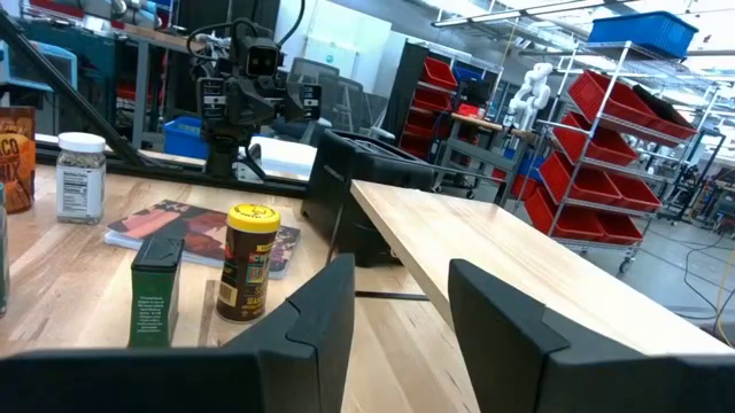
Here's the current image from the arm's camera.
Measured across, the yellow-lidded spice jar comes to 4 centimeters.
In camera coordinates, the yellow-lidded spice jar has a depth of 33 centimeters.
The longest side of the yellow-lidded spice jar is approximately 12 centimeters.
